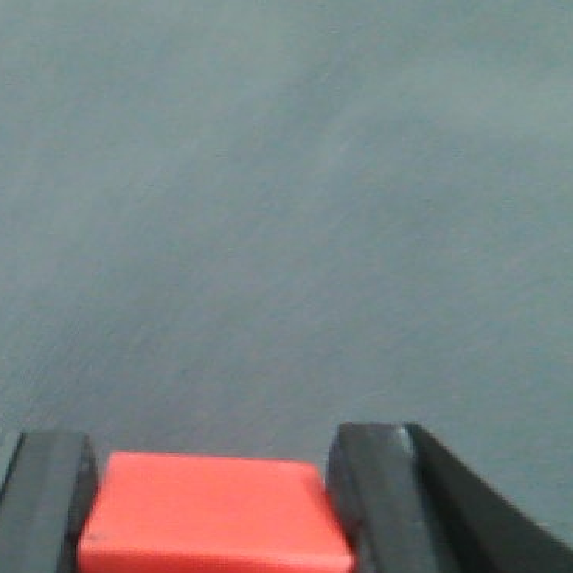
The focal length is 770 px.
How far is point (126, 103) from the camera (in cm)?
55.0
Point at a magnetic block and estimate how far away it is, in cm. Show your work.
Position in the image: (215, 559)
Opposite edges: (79, 561), (353, 561)
Apparent size = 353 - 79 = 274 px
Physical size ≈ 3.3 cm
Depth = focal length × physical size / apparent size = 770 × 3.3 / 274 = 9.3 cm
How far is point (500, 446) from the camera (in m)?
0.381
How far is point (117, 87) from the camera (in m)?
0.561
